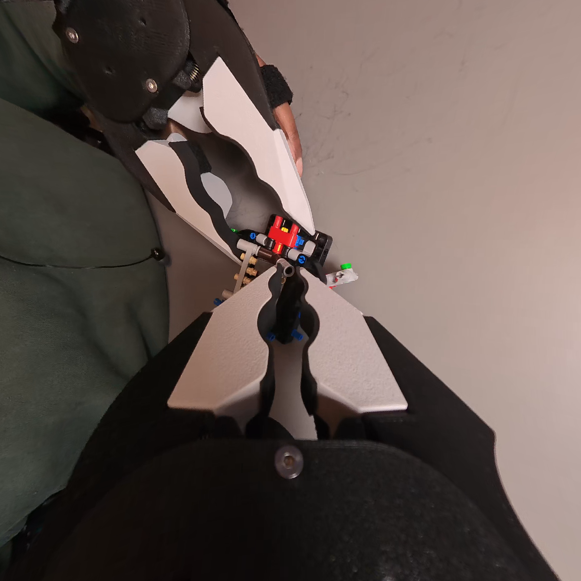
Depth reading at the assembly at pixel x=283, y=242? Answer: ~6.6 inches.
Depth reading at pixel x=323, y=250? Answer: ~6.6 inches.
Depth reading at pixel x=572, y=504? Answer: ~4.5 inches.
